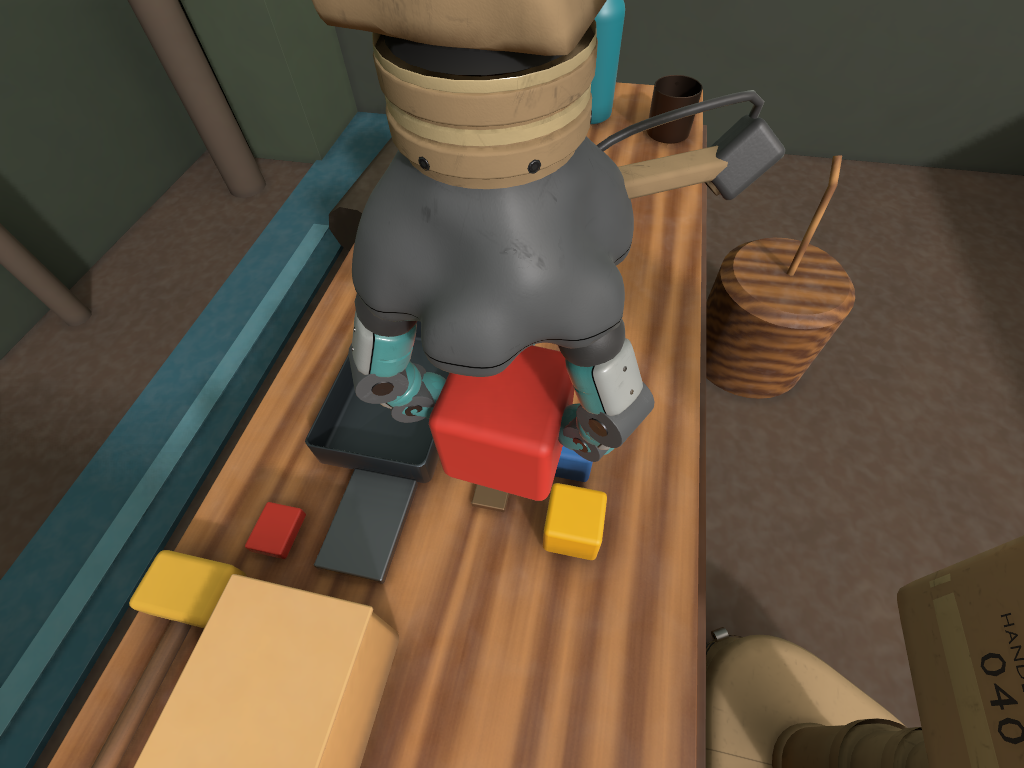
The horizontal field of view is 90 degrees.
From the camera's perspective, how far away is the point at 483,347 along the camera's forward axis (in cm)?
15.9

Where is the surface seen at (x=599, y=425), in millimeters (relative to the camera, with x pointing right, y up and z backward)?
(35, -16, -202)

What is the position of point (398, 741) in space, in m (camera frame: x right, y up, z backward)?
(-0.105, -0.331, -0.474)

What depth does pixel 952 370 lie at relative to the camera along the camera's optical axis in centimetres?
184.2

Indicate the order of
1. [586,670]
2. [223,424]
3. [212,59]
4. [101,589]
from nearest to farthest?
1. [586,670]
2. [101,589]
3. [223,424]
4. [212,59]

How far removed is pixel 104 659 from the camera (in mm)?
1379

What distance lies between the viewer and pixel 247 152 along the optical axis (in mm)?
2437

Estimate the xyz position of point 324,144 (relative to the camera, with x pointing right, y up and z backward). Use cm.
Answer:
(-98.1, 125.3, -267.9)

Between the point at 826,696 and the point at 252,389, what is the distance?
6.173ft

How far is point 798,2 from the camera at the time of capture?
213.2cm

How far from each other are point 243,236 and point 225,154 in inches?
15.13

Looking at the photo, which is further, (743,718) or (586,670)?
(743,718)

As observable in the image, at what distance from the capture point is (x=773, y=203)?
2412mm

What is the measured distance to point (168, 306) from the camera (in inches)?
83.92

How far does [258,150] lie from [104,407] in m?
1.582

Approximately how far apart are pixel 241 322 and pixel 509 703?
6.432ft

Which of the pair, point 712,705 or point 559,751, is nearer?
point 559,751

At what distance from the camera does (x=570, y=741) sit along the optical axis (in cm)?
47.1

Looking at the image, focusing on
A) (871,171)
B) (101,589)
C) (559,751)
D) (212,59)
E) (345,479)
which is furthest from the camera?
(871,171)

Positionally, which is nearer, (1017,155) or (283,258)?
(283,258)

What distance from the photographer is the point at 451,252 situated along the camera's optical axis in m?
0.155

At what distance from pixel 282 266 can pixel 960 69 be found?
303.9 centimetres

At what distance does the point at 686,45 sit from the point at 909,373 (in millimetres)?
1712
